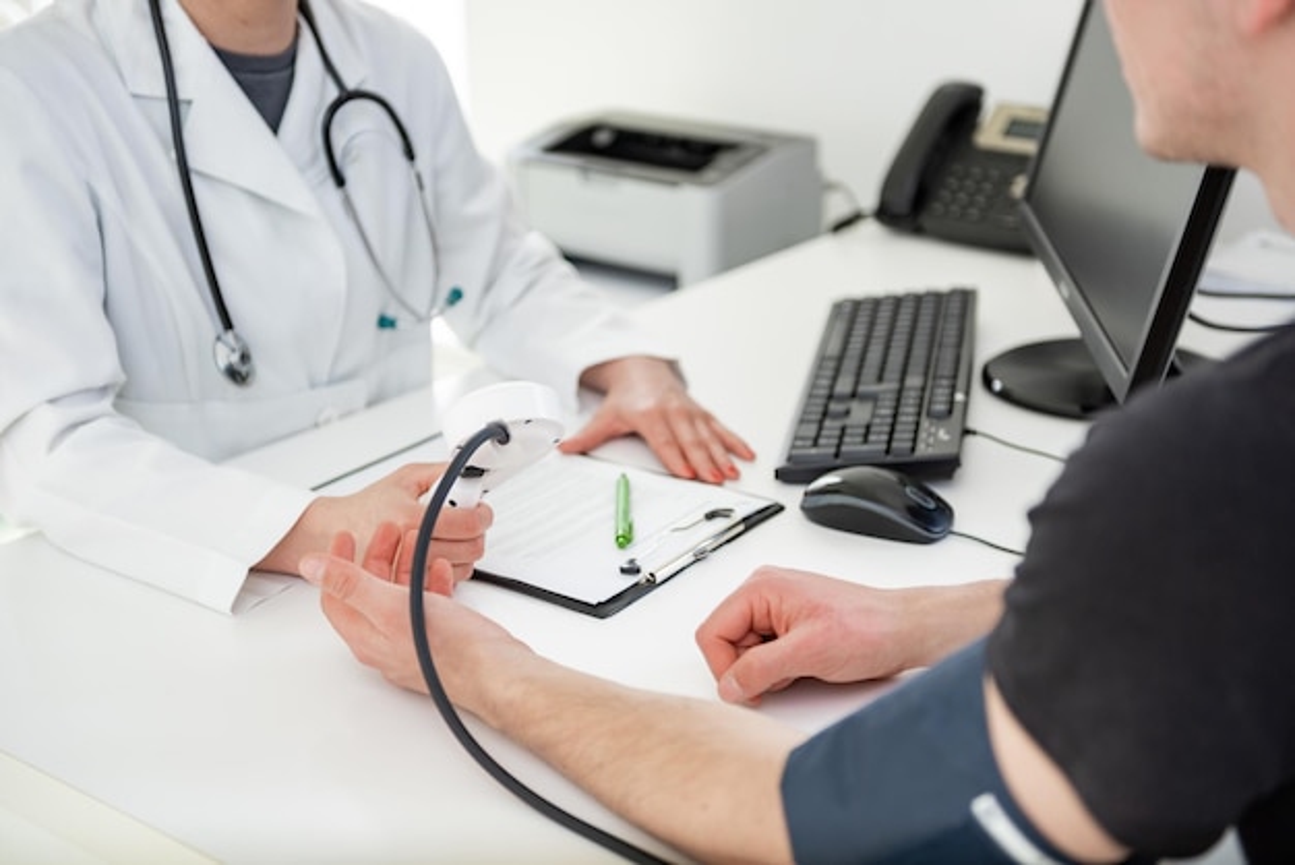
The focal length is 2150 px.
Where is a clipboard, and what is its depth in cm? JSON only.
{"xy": [582, 532], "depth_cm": 154.4}
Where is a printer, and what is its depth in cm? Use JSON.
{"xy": [667, 191], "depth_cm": 237.8}
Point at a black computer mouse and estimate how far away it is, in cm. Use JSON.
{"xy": [878, 505], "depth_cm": 153.4}
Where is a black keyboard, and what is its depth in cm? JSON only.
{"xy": [888, 385], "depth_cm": 173.6}
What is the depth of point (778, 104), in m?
2.609
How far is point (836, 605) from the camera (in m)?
1.388
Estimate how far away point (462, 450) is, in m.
1.404
